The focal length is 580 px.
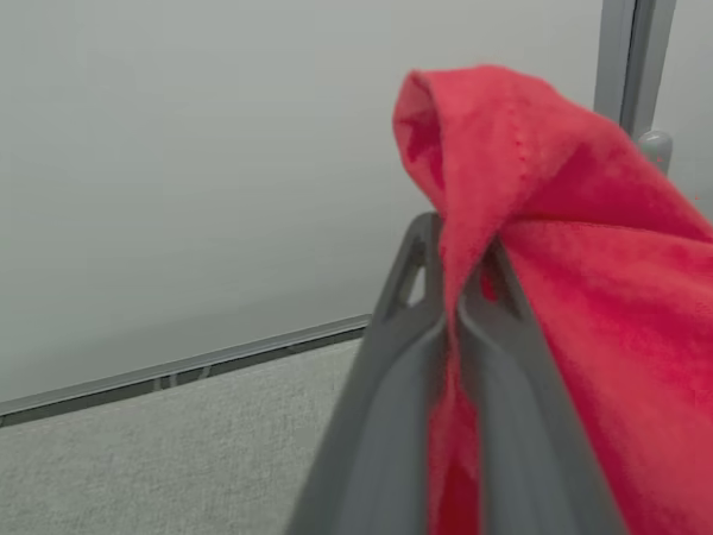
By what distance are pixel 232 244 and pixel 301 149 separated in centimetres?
12.4

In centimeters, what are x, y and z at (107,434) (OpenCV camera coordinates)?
(-10.7, 7.2, 28.8)

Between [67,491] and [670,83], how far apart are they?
1.632 ft

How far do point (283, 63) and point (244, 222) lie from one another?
6.43 inches

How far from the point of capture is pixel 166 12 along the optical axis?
402 mm

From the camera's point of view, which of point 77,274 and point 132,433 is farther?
point 77,274

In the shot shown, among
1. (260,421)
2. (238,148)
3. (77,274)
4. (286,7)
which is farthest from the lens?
(77,274)

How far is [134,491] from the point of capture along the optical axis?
0.261 metres

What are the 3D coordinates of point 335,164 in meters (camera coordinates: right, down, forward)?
(-0.017, -0.088, 0.499)

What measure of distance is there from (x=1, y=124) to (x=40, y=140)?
27mm

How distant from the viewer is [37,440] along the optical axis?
0.295 m

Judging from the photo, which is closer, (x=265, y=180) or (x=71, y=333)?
(x=265, y=180)

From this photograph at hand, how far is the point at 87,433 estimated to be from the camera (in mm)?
292

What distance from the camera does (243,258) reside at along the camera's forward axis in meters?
0.574

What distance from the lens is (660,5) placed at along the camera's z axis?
402mm

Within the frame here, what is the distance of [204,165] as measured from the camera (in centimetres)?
49.5

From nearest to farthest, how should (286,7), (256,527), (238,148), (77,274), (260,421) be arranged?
(256,527), (260,421), (286,7), (238,148), (77,274)

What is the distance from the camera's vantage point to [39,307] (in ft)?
1.973

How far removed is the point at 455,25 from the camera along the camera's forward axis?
40.9cm

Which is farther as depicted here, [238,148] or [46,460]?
[238,148]

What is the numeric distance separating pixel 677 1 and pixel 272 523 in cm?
44.5

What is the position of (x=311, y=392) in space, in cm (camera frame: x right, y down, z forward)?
(-1.8, 5.5, 27.6)

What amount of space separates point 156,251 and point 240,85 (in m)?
0.192
